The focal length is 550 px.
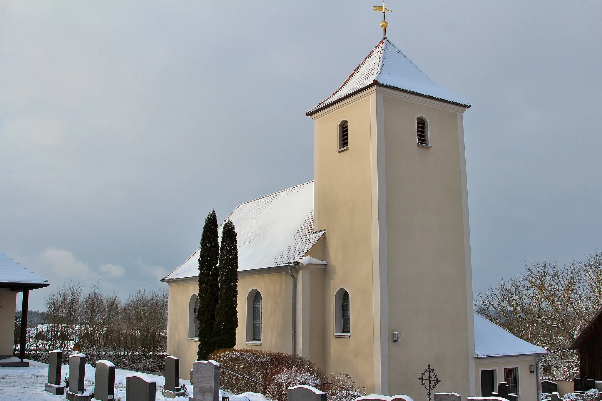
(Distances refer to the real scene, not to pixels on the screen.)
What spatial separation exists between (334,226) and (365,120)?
4149 millimetres

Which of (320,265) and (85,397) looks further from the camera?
(320,265)

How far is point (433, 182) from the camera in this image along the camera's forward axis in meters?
20.4

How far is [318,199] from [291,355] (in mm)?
6175

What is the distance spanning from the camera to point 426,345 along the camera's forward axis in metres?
18.8

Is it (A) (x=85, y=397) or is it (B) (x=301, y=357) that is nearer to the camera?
(A) (x=85, y=397)

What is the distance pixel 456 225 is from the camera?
811 inches

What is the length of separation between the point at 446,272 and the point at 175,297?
15.4 m

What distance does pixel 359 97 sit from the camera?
20375mm

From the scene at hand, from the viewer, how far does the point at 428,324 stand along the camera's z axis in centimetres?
1908

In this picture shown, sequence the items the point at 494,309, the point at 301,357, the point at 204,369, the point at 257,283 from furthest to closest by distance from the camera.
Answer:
1. the point at 494,309
2. the point at 257,283
3. the point at 301,357
4. the point at 204,369

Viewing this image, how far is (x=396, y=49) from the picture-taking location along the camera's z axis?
22828mm

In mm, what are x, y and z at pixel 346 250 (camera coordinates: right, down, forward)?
(1655, 1832, 19953)

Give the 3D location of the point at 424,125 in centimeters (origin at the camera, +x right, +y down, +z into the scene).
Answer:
(471, -284, 2081)

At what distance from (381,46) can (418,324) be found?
1132cm

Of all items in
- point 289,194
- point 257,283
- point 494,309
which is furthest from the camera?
point 494,309

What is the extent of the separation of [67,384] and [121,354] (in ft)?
66.7

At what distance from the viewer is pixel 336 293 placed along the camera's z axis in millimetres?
20000

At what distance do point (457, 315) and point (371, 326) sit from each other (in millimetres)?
3666

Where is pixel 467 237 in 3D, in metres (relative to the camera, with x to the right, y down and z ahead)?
(6.31, 1.40, 20.73)

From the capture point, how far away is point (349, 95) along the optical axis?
20.7 m

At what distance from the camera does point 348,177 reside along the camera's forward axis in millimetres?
20484

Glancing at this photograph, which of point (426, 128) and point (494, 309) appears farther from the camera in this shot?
point (494, 309)
